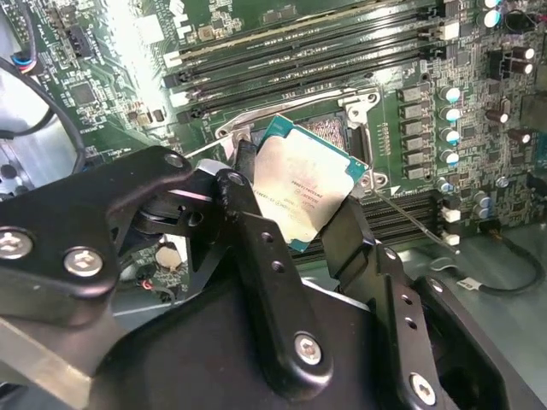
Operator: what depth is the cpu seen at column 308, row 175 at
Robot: 14.1 cm
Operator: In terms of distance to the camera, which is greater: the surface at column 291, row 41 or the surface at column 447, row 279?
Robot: the surface at column 447, row 279
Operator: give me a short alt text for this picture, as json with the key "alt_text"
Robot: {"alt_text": "A black robotic gripper holding a computer chip over a green circuit board"}
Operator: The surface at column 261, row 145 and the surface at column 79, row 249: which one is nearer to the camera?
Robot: the surface at column 79, row 249
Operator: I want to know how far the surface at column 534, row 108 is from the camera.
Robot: 19.9 cm
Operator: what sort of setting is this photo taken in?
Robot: It looks like the inside of an opened computer or server, with a green circuit board on show.
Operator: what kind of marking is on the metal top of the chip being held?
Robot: faint small printed text
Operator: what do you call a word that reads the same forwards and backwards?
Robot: a palindrome
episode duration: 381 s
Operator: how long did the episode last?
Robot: 381 s
